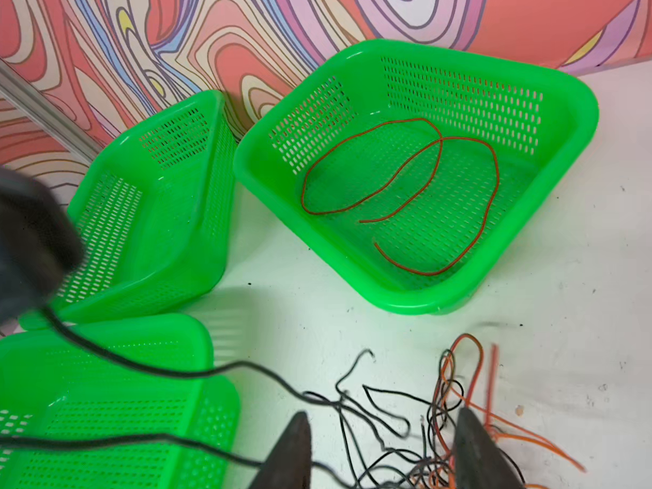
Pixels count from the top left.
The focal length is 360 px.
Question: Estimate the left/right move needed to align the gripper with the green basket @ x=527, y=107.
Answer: Right 16.0cm

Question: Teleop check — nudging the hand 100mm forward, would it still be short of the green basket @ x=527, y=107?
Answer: Yes

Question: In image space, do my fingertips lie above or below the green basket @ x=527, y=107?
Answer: Below

